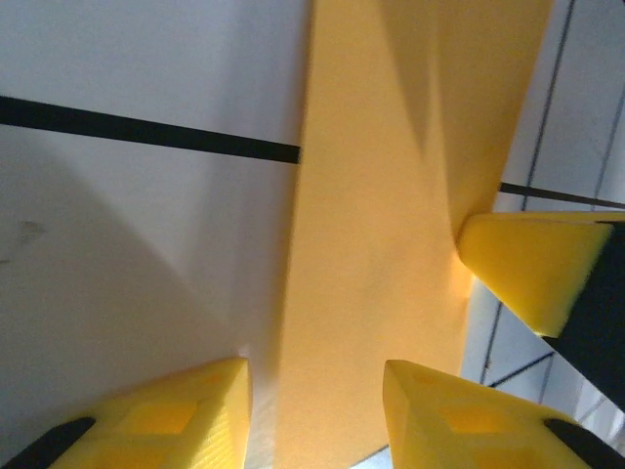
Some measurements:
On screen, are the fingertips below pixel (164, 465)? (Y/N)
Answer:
N.
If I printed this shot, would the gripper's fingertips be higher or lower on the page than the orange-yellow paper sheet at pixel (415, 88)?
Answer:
The gripper's fingertips are lower in the shot.
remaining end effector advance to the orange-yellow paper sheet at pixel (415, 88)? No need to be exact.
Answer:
Estimated 5 centimeters.
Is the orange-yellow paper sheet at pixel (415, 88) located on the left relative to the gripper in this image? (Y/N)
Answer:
N
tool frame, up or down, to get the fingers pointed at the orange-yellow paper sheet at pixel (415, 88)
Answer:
Shift up.
